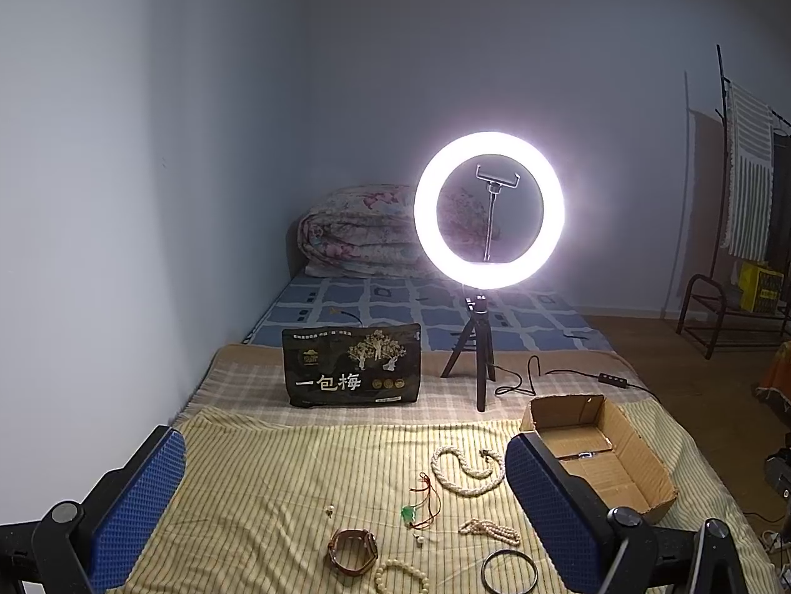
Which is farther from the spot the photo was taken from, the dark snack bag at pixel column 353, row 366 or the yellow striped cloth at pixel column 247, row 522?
the dark snack bag
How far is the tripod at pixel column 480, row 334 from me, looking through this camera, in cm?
66.2cm
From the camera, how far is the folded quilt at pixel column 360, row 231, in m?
1.367m
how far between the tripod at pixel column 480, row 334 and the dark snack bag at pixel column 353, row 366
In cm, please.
23.5cm
